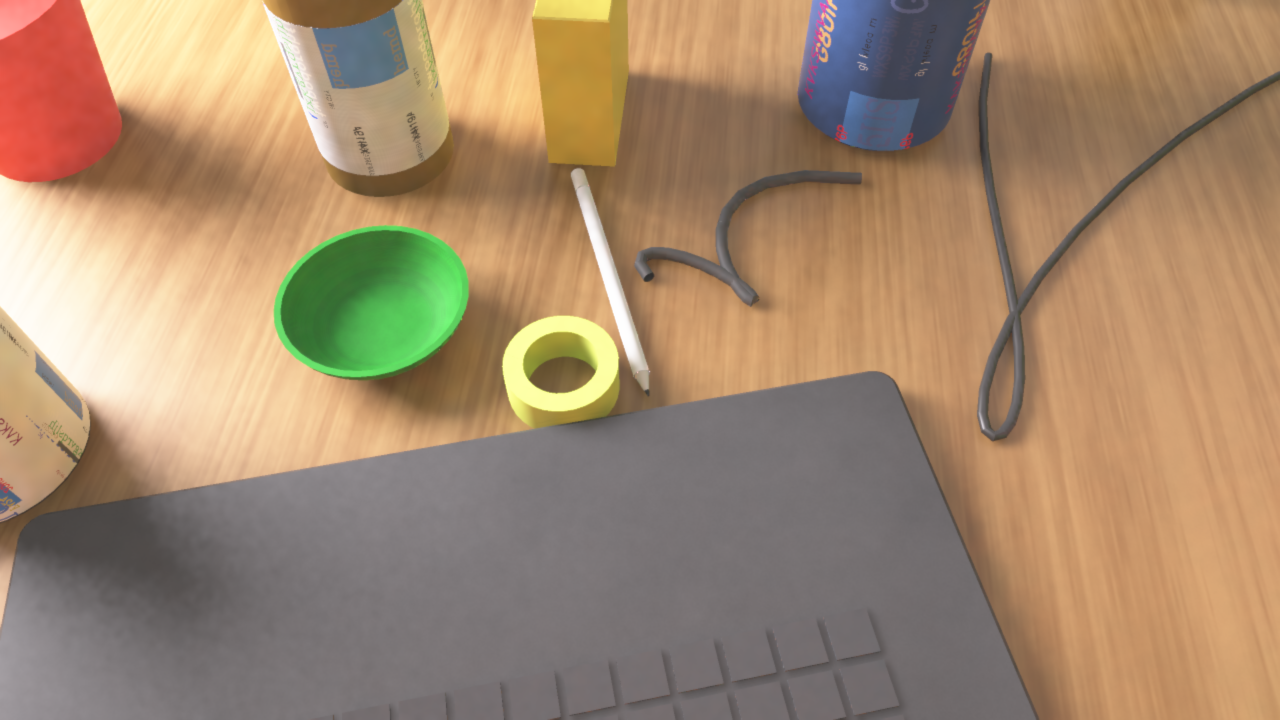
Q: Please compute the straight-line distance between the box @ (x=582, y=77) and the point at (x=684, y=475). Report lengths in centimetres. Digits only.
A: 19.7
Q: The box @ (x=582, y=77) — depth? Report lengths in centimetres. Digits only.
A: 44.2
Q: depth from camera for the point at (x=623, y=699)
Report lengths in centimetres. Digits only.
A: 32.3
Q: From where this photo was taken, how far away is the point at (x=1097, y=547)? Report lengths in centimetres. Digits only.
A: 36.7
